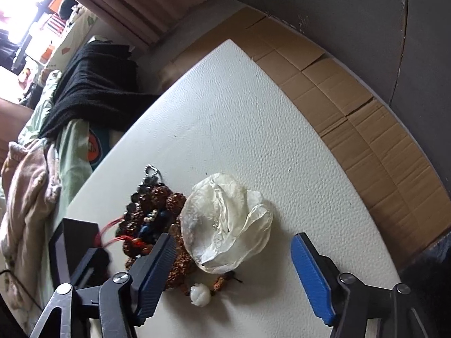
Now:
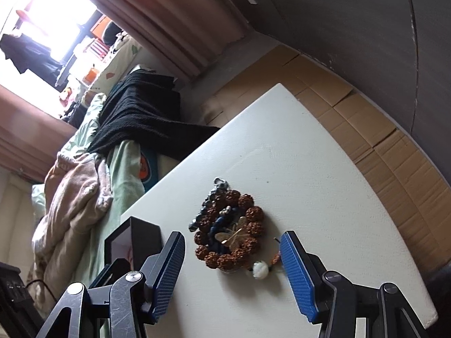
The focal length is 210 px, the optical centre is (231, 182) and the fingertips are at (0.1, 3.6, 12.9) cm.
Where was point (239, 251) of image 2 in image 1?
[171, 272]
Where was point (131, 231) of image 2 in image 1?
[64, 236]
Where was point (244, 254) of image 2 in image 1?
[177, 275]
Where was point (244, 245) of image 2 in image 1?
[177, 264]
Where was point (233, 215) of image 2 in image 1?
[162, 222]
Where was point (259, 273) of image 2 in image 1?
[198, 301]
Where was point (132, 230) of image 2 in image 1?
[65, 234]
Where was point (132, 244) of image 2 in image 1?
[65, 250]
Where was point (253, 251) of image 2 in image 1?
[189, 272]
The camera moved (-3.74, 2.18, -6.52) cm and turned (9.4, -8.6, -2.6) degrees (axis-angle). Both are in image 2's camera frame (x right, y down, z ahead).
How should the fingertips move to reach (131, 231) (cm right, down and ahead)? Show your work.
In image 1: (64, 236)
Lens distortion: too large to triangulate
Depth ~ 27.8 cm
Right of the camera ~ -14.6 cm
Down from the camera ~ 7.2 cm
From the fingertips = (right, down, depth) - fingertips = (-14.6, 7.2, 27.8) - (0.1, 3.6, 12.9) = (-14.7, 3.6, 14.9) cm
Between the fingers? no
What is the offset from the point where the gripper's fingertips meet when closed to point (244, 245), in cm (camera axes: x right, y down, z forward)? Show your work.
In image 1: (177, 264)
Lens distortion: small
With the camera's turn undone = (177, 264) rotated by (-9.4, 8.6, 2.6) degrees = (202, 302)
Parallax in y = 302 - 245 = 57 px
Pixels from centre = 302 - 182 = 120 px
Depth = (focal length * move down - pixels from centre * move ahead) / parallax = (210 * 2.18 - 120 * (-6.52)) / 57 = (457.8 - (-782.4)) / 57 = 1240.2 / 57 = 21.8 cm
Right of the camera ~ 1.5 cm
Down from the camera ~ 6.7 cm
From the fingertips = (right, down, depth) - fingertips = (1.5, 6.7, 21.8) - (0.1, 3.6, 12.9) = (1.4, 3.1, 8.9) cm
Between the fingers? no
